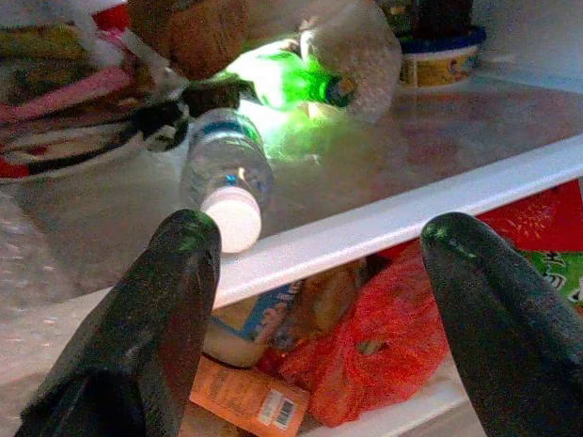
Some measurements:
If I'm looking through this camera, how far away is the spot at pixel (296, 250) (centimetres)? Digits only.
21.0
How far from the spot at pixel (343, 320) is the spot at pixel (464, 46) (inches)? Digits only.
13.3
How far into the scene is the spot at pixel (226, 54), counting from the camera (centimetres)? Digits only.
37.5
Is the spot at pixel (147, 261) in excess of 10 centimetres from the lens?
No
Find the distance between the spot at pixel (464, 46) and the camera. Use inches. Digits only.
16.8
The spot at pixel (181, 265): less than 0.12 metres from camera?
Yes
